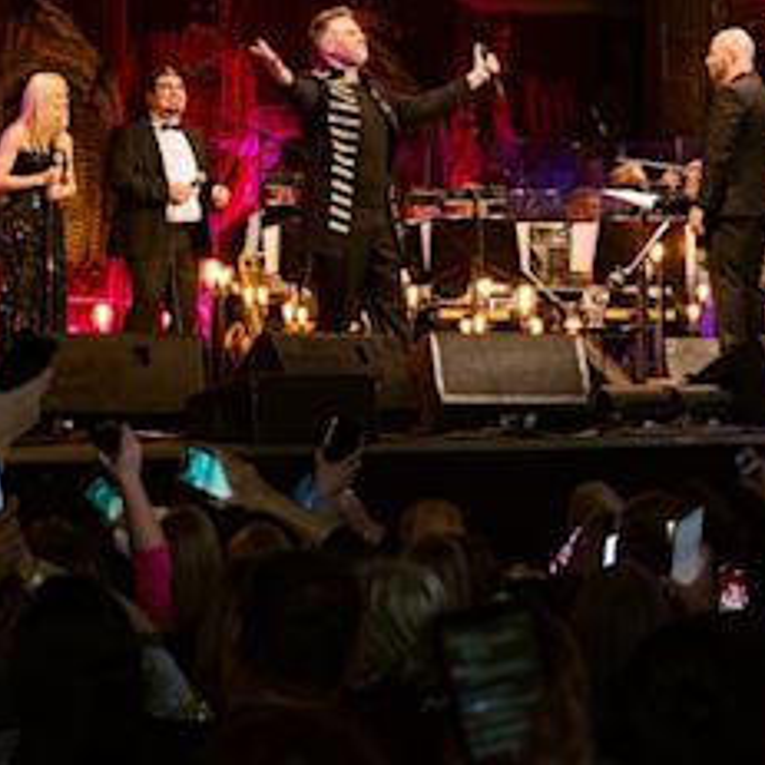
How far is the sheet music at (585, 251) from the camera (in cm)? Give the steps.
Edges: (583, 220), (583, 282)
True size ≈ 31.7 cm
Apparent size = 282 - 220 = 62 px
Focal length ≈ 2560 px
Depth = focal length * true size / apparent size = 2560 * 31.7 / 62 = 1308.9 cm
